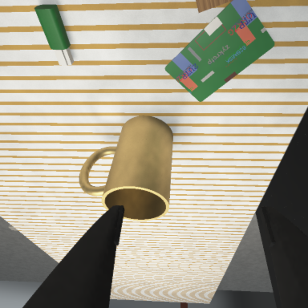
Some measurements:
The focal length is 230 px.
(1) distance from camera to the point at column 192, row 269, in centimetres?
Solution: 68.0
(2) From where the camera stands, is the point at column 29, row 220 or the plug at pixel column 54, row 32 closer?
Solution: plug at pixel column 54, row 32
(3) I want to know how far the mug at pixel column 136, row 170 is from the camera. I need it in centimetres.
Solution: 21.0
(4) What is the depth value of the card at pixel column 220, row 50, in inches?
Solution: 7.8
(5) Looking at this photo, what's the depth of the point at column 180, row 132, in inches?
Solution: 10.9
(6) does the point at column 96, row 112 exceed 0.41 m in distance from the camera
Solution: no
